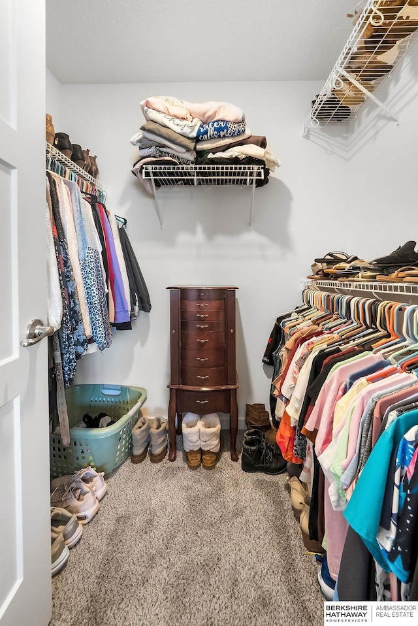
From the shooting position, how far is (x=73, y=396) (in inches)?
80.5

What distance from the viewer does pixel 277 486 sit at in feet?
5.07

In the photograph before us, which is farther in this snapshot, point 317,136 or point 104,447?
point 317,136

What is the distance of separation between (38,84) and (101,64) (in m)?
1.37

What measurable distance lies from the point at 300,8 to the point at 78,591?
108 inches

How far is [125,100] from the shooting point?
6.66 ft

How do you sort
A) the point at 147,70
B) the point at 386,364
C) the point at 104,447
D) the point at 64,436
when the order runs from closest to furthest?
1. the point at 386,364
2. the point at 64,436
3. the point at 104,447
4. the point at 147,70

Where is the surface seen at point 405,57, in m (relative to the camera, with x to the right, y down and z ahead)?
(0.95, -1.24, 1.39)

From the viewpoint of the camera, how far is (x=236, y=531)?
127cm

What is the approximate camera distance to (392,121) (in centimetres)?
150

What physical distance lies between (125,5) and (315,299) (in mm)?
1837

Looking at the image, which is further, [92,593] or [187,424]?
[187,424]

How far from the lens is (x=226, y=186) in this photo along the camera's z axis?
80.0 inches

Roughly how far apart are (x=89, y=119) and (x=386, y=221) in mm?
2087

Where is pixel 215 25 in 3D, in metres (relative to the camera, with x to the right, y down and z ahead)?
(0.04, -1.55, 1.54)

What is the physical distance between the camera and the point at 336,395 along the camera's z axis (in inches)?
35.9

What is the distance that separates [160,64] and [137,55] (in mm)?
147

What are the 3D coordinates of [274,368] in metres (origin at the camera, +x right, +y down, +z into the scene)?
(0.45, 0.38, 1.95)

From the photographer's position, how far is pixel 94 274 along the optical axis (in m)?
1.47

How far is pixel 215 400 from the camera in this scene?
1.74 m

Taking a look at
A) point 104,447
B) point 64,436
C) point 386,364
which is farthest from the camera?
point 104,447

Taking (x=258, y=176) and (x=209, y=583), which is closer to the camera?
(x=209, y=583)

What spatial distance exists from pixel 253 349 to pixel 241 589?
4.36ft
